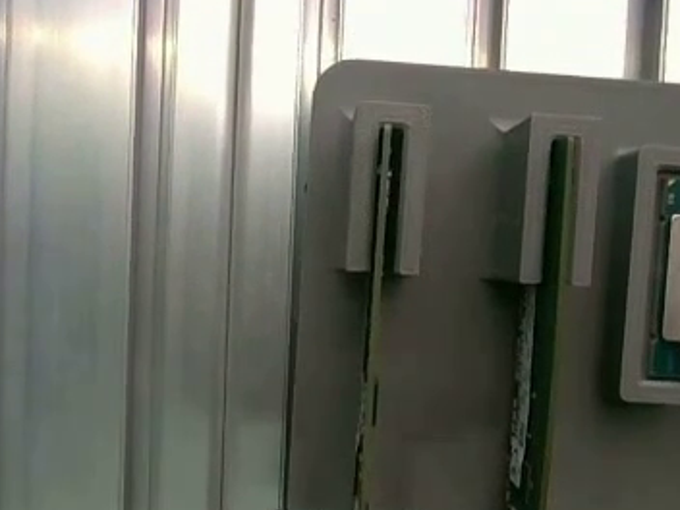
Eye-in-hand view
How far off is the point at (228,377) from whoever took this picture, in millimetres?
around 184 mm
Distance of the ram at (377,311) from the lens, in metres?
around 0.16 m
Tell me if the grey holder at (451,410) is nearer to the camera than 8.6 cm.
no
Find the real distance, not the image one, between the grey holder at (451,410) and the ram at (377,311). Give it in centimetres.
around 4 cm
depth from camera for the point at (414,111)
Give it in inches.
around 6 in
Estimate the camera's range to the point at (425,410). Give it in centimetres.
around 18 cm
